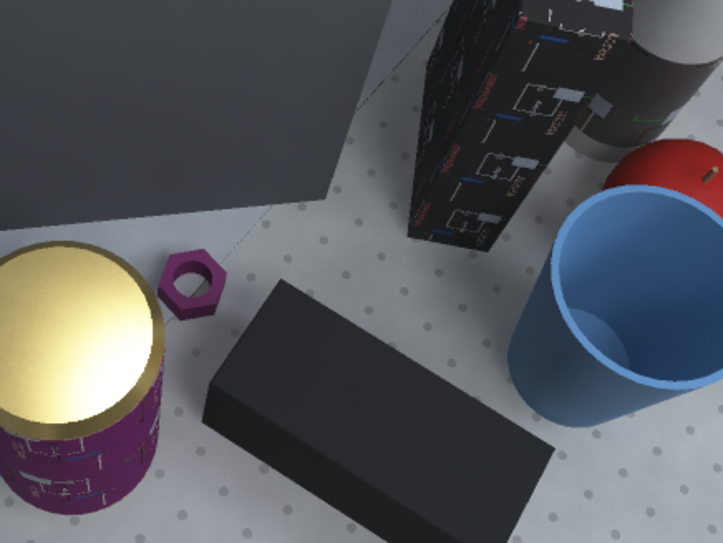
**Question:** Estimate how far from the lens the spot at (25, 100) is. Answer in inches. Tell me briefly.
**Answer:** Roughly 15.8 inches.

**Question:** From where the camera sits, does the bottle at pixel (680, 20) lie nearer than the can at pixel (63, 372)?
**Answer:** no

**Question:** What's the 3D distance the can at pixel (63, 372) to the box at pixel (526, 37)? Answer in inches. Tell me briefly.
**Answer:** About 7.2 inches.

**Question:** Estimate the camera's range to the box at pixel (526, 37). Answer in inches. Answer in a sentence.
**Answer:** The camera is 15.1 inches from the box at pixel (526, 37).

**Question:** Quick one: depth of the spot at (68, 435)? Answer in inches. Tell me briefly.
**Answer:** 13.6 inches, roughly.

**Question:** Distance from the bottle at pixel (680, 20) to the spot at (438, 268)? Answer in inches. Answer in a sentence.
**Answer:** It comes to 5.8 inches.

